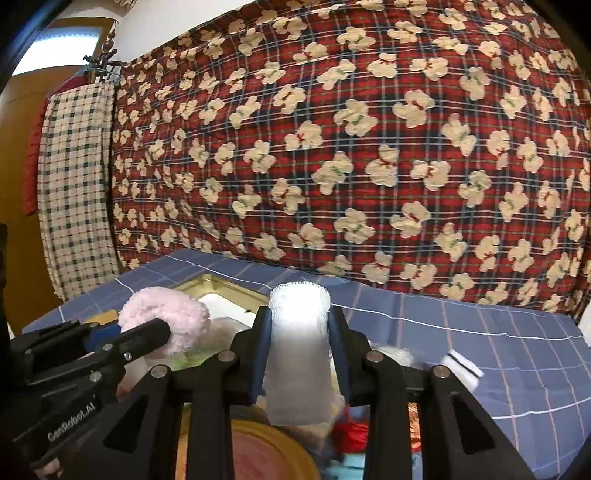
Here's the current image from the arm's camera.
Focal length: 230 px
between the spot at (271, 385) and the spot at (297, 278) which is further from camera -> spot at (297, 278)
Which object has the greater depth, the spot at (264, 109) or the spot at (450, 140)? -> spot at (264, 109)
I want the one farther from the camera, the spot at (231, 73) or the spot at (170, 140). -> spot at (170, 140)
